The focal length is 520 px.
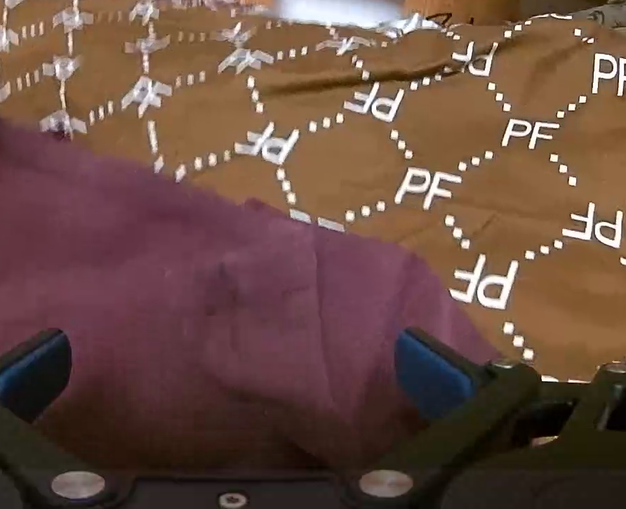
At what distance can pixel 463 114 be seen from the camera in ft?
1.04

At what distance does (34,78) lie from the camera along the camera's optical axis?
0.38 meters

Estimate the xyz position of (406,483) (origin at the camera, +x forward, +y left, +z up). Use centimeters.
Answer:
(6.1, -1.2, -2.8)

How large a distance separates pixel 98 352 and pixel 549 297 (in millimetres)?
207

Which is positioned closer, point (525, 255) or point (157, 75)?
point (525, 255)

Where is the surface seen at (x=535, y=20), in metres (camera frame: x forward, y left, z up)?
(0.308, -0.156, 0.152)

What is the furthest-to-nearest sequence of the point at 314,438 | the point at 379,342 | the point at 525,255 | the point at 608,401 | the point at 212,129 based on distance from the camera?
1. the point at 212,129
2. the point at 525,255
3. the point at 379,342
4. the point at 314,438
5. the point at 608,401

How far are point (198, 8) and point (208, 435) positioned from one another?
0.39 metres

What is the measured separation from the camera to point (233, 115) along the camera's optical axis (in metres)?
0.33

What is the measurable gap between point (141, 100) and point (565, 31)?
300mm

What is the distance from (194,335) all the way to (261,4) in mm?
448

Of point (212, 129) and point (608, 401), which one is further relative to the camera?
point (212, 129)

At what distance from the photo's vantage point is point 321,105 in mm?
336

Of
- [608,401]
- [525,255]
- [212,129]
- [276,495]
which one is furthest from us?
[212,129]

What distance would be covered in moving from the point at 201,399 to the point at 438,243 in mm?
144

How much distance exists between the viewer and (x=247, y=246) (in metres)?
0.26

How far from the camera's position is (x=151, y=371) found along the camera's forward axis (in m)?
0.21

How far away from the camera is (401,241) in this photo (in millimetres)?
276

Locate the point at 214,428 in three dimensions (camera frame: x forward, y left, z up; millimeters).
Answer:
(193, 36, -68)

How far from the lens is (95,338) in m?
0.21

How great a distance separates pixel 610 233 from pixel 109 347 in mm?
252

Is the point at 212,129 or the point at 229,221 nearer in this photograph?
the point at 229,221

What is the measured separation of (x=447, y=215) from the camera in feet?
0.92
